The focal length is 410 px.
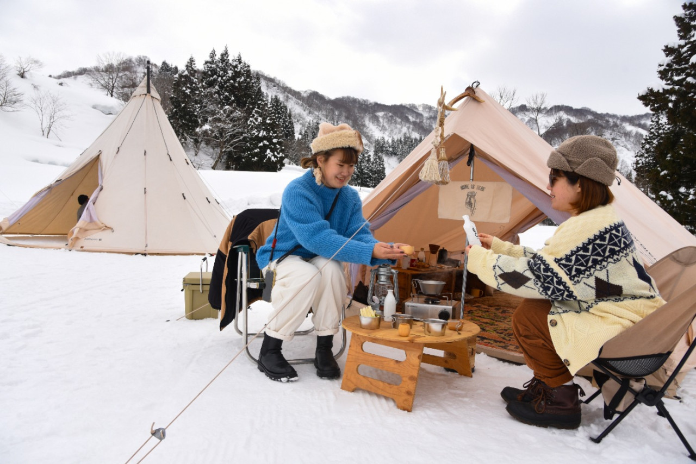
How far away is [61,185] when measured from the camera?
7.68 m

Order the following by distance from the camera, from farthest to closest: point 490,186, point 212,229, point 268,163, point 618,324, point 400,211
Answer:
point 268,163, point 212,229, point 400,211, point 490,186, point 618,324

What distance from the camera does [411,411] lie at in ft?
6.30

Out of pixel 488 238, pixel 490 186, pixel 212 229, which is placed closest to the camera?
pixel 488 238

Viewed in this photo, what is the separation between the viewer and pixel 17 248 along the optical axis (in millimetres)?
6688

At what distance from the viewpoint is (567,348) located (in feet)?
5.39

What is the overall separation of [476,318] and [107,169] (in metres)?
6.38

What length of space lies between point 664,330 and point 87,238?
738cm

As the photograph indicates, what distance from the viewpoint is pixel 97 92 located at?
3816 centimetres

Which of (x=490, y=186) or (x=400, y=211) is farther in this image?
(x=400, y=211)

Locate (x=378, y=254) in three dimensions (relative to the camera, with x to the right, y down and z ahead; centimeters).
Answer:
(16, 12, 223)

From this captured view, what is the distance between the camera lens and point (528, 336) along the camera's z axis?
1.84m

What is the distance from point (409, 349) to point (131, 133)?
692 cm

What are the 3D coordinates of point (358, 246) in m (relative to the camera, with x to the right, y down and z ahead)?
(0.06, 0.08, 2.26)

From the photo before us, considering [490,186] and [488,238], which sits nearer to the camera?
[488,238]

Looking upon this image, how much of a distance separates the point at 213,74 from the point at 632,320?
2662 cm

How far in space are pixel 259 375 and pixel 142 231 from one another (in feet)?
17.7

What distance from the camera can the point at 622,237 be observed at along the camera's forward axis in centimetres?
162

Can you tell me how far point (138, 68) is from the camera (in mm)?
56688

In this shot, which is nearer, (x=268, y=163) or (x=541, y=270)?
(x=541, y=270)

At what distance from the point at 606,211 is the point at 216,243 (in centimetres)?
647

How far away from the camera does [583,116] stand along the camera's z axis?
6294 centimetres

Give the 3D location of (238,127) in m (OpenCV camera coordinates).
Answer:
(-6.24, -5.96, 23.58)
